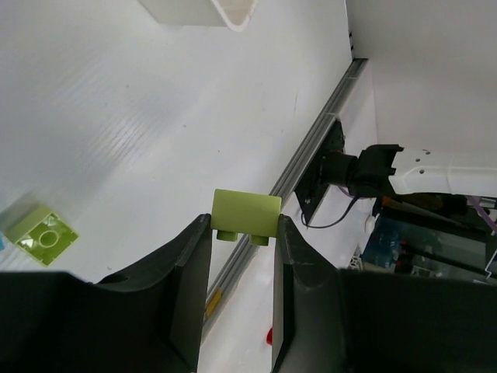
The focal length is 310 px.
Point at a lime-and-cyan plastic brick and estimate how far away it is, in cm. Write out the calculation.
Position in the image: (42, 235)
Edges: (24, 218), (60, 254)
Apparent span = √((60 - 24)² + (254 - 218)²) = 51 px
True span ≈ 3.5 cm
Depth = focal length × true span / apparent span = 310 × 3.5 / 51 = 21.3 cm
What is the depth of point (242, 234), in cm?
11.6
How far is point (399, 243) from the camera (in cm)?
407.2
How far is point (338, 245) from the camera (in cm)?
81.7
